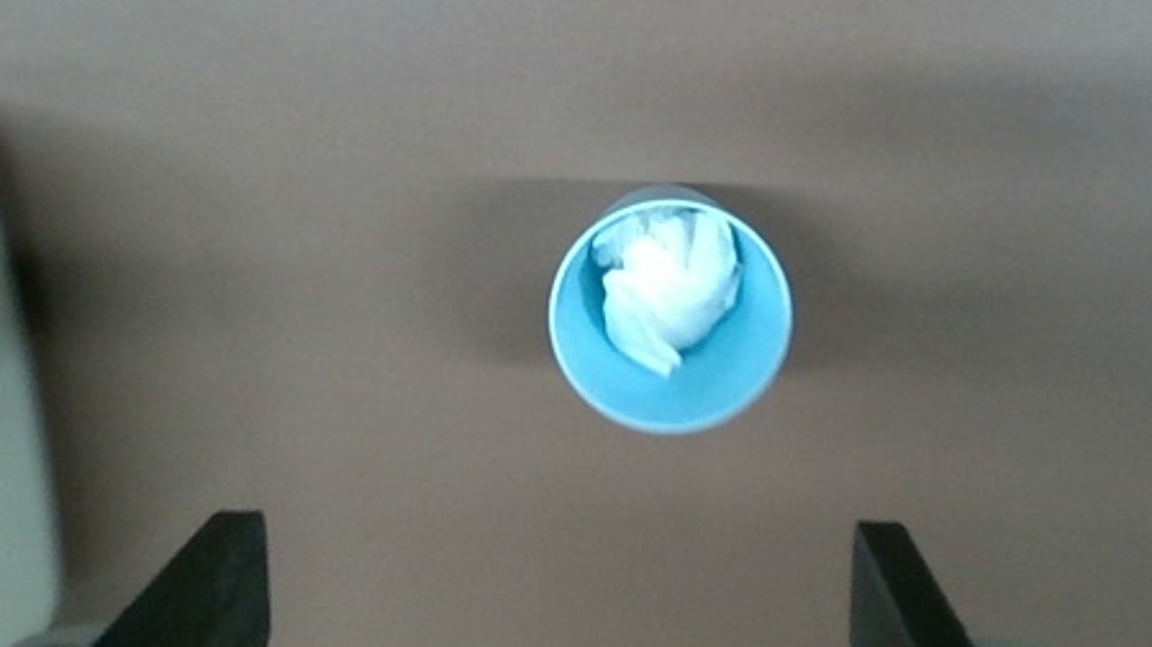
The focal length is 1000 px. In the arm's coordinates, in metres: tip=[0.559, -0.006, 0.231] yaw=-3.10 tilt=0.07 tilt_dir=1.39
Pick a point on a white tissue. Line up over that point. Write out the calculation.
White tissue: at (670, 258)
Going straight down, the gripper lands at: (603, 287)
Error right in the picture: about 0.023 m
Error up in the picture: about 0.010 m
Picture right, in the arm's axes = (cos(yaw), sin(yaw)) = (cos(-3.10), sin(-3.10)) = (-0.999, -0.042)
Picture up, in the arm's axes = (-sin(yaw), cos(yaw)) = (0.042, -0.999)
Move = error right * picture right + error up * picture up = 0.023 * (-0.999, -0.042) + 0.010 * (0.042, -0.999) = (-0.023, -0.011) m
Target = tip + move = (0.559, -0.006) + (-0.023, -0.011) = (0.536, -0.017) m
Distance to move = sqrt((-0.023)^2 + (-0.011)^2) = 0.025 m
Lined up before the move (within 0.02 m)? 0.025 >= 0.02, so no
